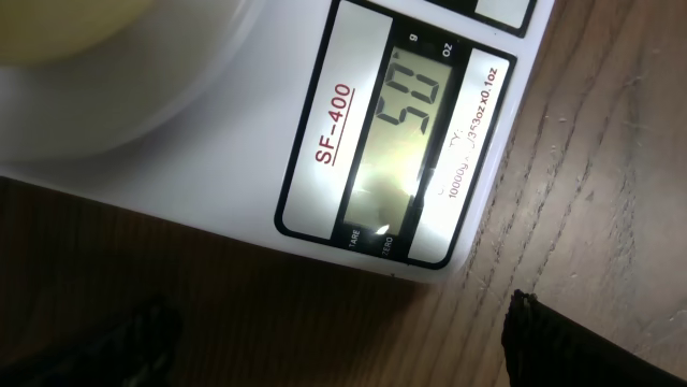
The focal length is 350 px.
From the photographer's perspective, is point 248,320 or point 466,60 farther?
point 248,320

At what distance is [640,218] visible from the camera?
0.413 feet

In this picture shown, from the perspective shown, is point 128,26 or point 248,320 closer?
point 128,26

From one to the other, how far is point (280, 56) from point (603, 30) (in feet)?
0.36

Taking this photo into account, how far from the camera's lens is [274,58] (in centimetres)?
9.3

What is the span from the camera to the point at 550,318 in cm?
8.1

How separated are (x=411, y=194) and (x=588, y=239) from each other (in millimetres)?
75

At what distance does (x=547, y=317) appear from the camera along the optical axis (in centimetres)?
8.2

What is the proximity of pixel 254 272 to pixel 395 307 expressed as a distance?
0.05 metres

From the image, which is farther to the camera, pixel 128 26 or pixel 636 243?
pixel 636 243

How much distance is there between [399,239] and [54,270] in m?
0.12

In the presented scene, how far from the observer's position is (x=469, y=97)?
0.10m

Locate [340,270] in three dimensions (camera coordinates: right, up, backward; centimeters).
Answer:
(-0.1, -2.7, -12.6)

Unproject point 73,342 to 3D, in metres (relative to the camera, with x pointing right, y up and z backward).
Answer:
(-0.051, -0.028, -0.065)

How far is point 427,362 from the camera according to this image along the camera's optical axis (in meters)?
0.13

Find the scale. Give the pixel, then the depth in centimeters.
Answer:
(323, 151), 9.9 centimeters

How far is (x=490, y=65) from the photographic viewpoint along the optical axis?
0.10 metres

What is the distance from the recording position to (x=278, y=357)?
130 mm
